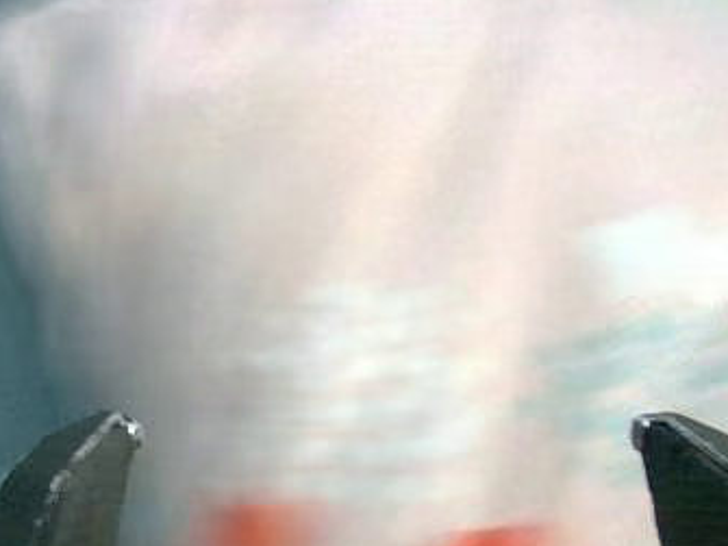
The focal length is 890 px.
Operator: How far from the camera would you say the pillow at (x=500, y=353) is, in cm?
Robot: 21.7 centimetres
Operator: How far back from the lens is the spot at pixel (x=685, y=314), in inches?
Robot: 8.7 inches
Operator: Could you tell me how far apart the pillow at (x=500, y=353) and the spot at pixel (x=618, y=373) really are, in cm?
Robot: 2.8 centimetres
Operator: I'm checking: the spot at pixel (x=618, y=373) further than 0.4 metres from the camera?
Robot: no
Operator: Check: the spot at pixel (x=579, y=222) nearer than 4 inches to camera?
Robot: no
